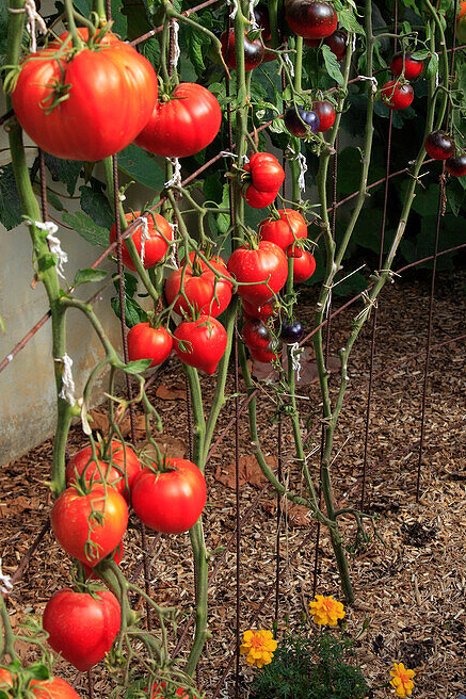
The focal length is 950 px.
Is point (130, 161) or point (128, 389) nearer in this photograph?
point (128, 389)

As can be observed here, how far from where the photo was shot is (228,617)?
2119 millimetres

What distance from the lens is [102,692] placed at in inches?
75.9

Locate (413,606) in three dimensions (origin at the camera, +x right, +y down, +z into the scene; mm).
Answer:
(412, 588, 2161)

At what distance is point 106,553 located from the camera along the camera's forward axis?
3.41 ft

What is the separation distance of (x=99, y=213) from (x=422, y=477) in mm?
1220

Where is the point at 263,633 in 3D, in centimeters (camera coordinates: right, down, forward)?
(6, 56, 188)

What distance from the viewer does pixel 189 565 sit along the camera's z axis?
233cm

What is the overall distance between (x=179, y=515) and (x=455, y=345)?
8.15 feet

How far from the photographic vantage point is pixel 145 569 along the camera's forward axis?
4.34 ft

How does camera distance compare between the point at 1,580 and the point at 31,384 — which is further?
the point at 31,384

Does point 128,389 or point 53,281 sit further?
point 128,389

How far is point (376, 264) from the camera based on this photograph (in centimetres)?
400

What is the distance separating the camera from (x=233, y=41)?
4.84 ft

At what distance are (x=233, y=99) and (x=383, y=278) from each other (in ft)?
2.70

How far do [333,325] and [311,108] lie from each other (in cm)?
196

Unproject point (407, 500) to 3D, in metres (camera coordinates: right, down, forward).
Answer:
(0.47, 0.41, 2.55)

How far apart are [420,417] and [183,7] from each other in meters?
1.45

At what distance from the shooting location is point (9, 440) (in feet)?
8.66

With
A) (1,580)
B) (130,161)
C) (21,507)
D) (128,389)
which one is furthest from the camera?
(21,507)

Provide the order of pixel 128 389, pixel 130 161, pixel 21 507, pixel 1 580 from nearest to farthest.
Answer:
1. pixel 1 580
2. pixel 128 389
3. pixel 130 161
4. pixel 21 507

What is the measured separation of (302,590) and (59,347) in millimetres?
1355

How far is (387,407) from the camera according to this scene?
3.04 metres
